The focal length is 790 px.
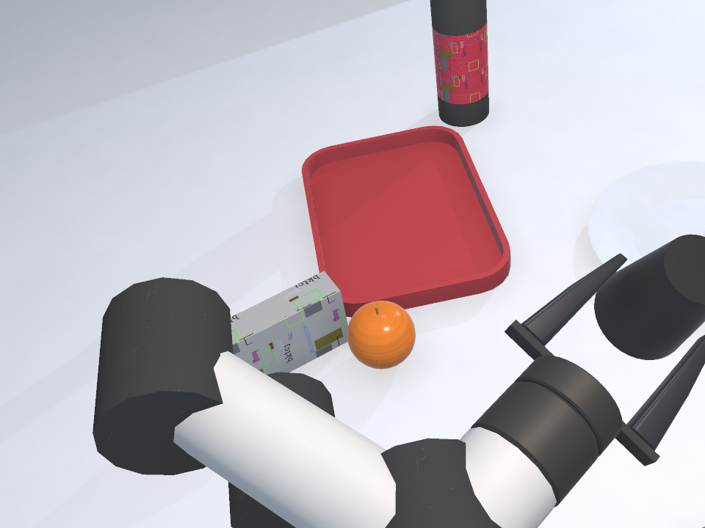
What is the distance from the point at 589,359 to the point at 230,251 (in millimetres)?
479

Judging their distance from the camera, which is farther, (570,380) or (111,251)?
(111,251)

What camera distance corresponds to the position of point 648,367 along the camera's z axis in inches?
32.73

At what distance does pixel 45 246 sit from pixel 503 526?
86.1 centimetres

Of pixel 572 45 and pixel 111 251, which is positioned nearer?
pixel 111 251

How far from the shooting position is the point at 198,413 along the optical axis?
1.593ft

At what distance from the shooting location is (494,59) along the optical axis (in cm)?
129.7

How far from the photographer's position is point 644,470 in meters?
0.750

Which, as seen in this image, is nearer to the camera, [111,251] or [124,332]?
[124,332]

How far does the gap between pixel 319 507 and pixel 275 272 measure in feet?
1.886

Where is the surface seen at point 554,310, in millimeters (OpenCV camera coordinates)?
(137, 32, 536)

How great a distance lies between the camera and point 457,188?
1.075 meters

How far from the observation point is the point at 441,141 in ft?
3.781

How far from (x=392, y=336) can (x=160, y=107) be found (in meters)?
0.711

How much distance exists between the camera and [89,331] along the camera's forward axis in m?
0.985

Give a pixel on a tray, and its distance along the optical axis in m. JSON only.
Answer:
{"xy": [404, 220], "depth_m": 1.044}

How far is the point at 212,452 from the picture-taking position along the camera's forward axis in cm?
48.4

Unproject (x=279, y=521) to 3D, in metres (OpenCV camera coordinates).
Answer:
(-0.055, 0.192, 0.591)
